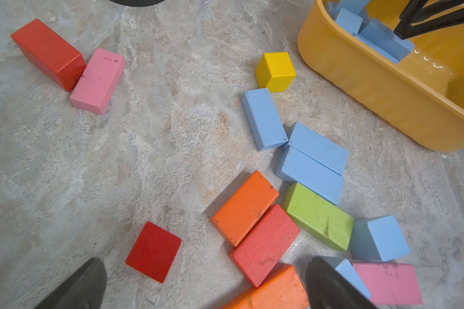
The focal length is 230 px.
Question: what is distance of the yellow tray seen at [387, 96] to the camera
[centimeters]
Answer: about 23.8 centimeters

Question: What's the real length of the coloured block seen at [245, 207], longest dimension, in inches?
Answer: about 2.3 inches

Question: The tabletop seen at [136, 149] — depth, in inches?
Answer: about 8.3 inches

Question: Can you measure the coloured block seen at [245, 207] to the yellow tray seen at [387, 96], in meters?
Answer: about 0.184 meters

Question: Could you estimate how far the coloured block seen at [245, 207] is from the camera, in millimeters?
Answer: about 192 millimeters

